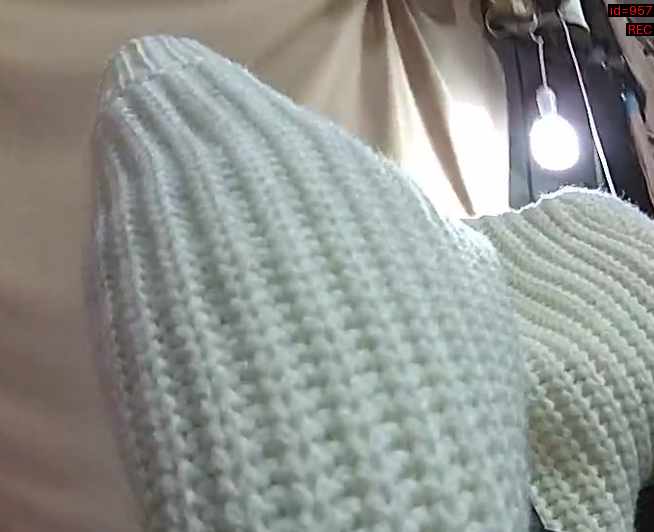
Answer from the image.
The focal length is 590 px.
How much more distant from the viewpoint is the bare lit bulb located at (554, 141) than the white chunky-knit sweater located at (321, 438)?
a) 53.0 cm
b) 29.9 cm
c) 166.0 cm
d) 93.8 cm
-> d
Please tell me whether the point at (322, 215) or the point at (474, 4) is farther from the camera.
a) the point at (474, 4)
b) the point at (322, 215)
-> a
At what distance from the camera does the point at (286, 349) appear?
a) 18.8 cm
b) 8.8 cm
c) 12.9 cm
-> b
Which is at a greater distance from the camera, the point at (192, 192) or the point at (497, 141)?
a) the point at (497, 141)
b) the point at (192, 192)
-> a
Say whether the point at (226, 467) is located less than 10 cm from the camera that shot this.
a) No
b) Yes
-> b
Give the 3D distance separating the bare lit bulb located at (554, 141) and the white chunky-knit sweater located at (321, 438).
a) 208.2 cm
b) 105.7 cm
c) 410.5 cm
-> b
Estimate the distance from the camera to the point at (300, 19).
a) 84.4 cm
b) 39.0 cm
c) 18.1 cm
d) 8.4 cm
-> a
